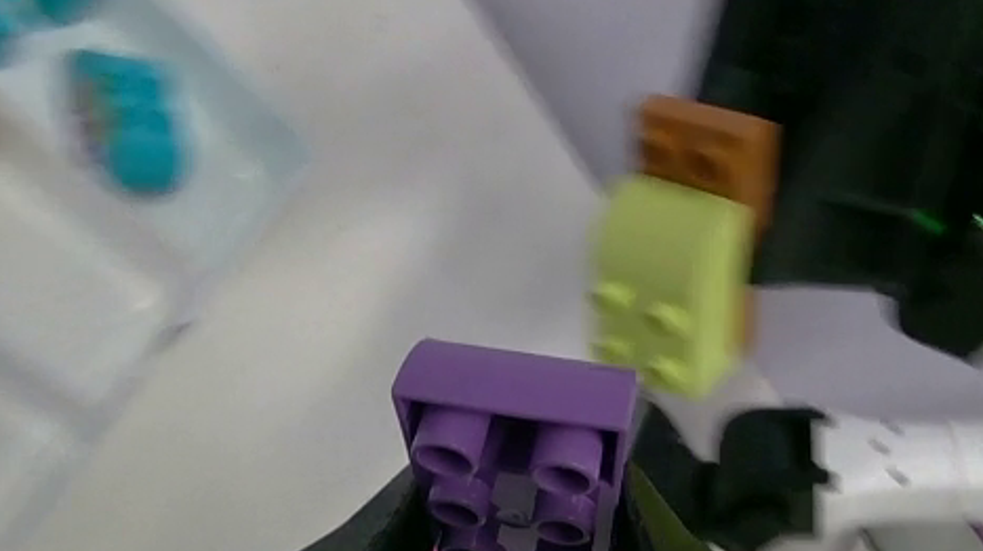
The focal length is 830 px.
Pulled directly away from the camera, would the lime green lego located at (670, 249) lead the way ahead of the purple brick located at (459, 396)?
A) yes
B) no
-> A) yes
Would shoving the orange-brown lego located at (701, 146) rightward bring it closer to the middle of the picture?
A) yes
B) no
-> B) no
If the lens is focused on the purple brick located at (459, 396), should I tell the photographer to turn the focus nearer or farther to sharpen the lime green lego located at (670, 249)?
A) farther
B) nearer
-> A) farther
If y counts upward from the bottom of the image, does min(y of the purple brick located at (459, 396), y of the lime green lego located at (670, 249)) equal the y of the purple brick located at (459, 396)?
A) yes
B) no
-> A) yes
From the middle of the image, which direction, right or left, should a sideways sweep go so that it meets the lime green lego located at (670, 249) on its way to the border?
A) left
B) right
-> B) right
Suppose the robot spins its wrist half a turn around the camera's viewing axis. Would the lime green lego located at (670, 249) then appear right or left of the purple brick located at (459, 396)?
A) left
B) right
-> A) left
